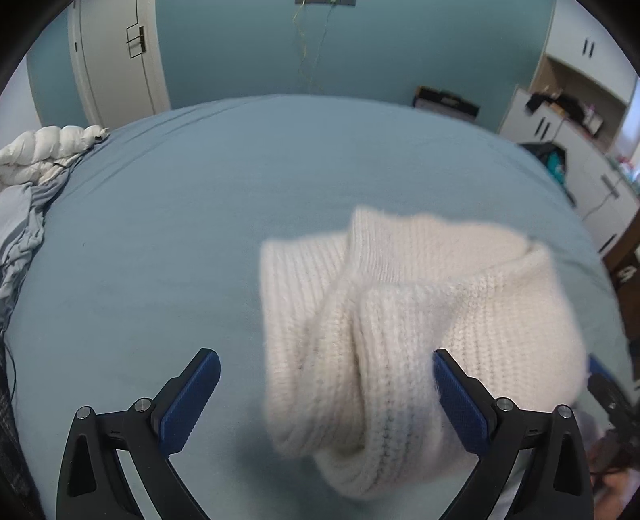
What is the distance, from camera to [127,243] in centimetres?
23.9

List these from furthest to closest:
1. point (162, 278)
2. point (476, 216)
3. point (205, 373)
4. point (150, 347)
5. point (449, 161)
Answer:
1. point (449, 161)
2. point (476, 216)
3. point (162, 278)
4. point (150, 347)
5. point (205, 373)

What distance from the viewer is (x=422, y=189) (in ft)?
0.942

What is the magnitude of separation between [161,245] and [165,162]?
0.206 meters

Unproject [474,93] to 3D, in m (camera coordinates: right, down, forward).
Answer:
(0.986, -1.105, 1.105)

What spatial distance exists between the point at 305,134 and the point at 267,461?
42.3 cm

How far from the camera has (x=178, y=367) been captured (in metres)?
0.164

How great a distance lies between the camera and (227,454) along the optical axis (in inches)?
5.03

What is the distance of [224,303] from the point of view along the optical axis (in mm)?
199

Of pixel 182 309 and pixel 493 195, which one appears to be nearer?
pixel 182 309

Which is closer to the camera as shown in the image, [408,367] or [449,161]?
[408,367]

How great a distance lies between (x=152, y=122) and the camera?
18.97 inches

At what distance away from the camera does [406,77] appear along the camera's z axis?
1130 mm

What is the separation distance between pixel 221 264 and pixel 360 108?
1.454 ft

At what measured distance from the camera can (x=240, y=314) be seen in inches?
7.63

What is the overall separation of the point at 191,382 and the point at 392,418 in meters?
0.081

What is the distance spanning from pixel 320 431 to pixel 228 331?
0.122 m

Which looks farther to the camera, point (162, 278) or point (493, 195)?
point (493, 195)

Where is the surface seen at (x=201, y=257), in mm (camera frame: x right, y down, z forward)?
(-117, -4, 227)

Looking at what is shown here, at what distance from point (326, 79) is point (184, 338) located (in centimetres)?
154.6

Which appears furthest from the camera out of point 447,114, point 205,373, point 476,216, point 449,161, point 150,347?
point 447,114

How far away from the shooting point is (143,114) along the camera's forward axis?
1.256 metres

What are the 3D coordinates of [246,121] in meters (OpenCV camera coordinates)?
(-0.143, -0.272, 0.416)
